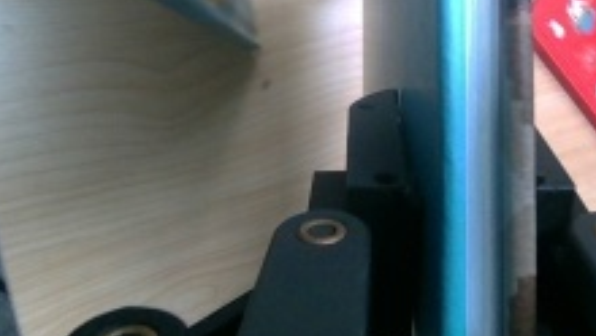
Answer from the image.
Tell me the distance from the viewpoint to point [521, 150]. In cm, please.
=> 6.5cm
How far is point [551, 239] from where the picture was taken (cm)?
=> 7.8cm
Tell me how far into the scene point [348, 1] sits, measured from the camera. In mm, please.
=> 357mm
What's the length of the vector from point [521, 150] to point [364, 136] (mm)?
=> 34mm
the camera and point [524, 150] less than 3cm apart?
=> no
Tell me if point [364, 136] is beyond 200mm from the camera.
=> no
